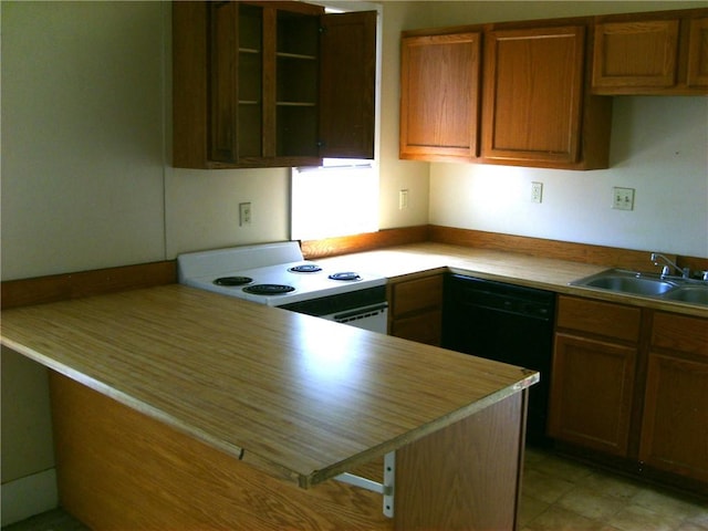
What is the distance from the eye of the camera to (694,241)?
3.58 m

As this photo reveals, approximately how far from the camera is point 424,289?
371cm

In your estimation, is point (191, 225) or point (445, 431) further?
point (191, 225)

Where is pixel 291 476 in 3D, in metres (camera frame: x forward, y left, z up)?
(1.50, 0.12, -0.42)

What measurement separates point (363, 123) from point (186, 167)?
812 mm

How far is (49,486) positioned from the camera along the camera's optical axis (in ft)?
9.95

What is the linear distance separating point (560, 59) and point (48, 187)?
7.66ft

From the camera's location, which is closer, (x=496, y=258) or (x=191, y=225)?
(x=191, y=225)

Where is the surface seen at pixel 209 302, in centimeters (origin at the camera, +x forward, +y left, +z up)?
(296, 57, -15)

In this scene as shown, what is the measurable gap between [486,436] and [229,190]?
6.21 feet

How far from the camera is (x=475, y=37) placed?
3826mm

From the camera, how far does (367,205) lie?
13.9ft

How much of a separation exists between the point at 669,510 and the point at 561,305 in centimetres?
95

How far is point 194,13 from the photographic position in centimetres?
303

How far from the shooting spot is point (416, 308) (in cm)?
369

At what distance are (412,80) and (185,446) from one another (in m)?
2.55

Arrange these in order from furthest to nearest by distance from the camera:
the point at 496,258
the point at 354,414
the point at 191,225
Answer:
the point at 496,258, the point at 191,225, the point at 354,414

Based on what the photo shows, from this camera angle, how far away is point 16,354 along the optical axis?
2.89 metres

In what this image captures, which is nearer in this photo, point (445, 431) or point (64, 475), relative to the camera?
point (445, 431)

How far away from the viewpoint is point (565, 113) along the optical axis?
3.56 metres

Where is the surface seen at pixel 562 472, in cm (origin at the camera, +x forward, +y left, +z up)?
(342, -95, -94)

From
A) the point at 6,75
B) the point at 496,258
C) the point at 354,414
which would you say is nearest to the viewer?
the point at 354,414

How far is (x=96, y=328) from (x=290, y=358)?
0.76 metres
